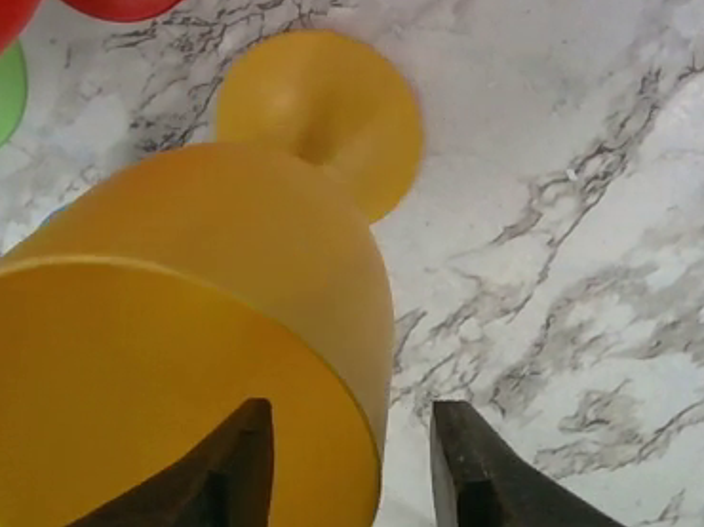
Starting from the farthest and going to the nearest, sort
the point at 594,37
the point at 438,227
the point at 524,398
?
1. the point at 524,398
2. the point at 438,227
3. the point at 594,37

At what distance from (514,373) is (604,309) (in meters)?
0.045

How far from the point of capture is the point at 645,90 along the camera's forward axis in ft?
0.836

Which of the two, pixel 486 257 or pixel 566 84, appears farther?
pixel 486 257

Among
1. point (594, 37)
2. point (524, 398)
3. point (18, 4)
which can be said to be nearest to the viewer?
point (18, 4)

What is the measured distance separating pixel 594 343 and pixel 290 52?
0.160m

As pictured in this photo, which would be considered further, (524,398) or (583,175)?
(524,398)

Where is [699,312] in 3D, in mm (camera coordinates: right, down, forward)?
(134, 19, 281)

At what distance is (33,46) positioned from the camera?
0.287 meters

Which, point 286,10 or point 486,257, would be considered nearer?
point 286,10

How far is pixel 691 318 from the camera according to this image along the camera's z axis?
282mm

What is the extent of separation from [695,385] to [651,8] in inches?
5.75

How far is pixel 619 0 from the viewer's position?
246 mm

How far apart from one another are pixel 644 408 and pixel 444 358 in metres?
0.085

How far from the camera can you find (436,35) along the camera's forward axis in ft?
0.854

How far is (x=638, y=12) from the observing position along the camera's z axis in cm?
24.6

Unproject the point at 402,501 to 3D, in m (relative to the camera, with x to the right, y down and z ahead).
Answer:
(0.023, 0.110, 0.340)

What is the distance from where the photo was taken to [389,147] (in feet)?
0.887

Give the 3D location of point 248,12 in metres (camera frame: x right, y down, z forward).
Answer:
(-0.036, -0.087, 0.269)

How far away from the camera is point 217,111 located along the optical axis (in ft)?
0.924

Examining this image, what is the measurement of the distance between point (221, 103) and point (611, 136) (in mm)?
140

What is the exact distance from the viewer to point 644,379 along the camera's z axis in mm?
296

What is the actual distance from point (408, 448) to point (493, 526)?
24.8 centimetres
